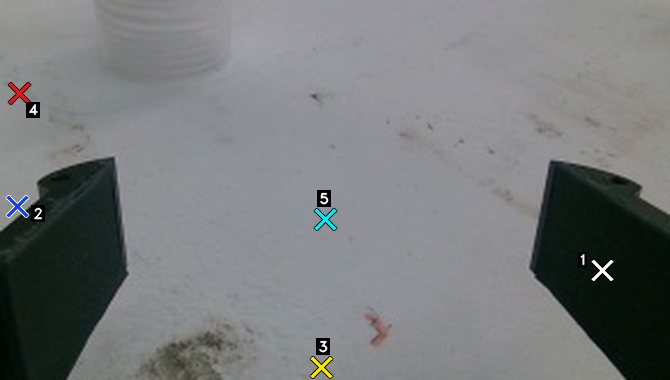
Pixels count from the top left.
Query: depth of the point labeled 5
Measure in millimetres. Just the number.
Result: 185
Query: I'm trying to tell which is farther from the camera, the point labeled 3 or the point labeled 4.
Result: point labeled 4
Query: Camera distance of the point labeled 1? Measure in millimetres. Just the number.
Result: 90
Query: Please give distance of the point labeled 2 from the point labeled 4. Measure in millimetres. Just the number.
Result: 82
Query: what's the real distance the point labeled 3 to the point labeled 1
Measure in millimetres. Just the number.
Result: 77
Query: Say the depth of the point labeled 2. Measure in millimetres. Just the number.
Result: 165
